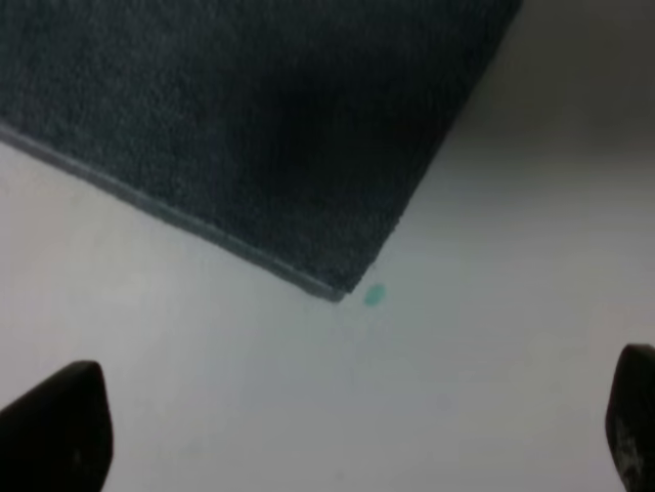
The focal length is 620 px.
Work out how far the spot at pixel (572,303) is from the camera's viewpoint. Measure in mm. The camera is 227 mm from the spot at pixel (572,303).
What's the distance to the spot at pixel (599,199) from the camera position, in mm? Approximately 217 mm.
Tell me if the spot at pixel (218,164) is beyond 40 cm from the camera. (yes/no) No.
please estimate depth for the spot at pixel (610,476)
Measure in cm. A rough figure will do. Somewhere near 25 cm.
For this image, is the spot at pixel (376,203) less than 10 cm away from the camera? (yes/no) No.
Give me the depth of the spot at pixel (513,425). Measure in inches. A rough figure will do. It's roughly 9 in from the lens.
